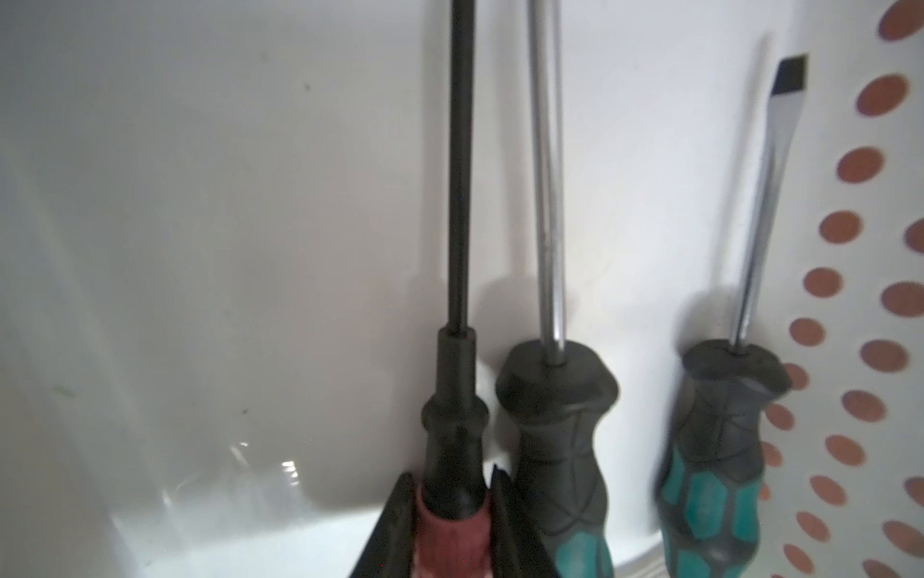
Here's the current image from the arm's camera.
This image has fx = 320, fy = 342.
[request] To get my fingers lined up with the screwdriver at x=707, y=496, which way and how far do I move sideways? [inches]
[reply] 3.4 inches right, roughly.
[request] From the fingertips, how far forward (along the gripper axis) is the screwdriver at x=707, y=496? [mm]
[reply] Something like 6 millimetres.
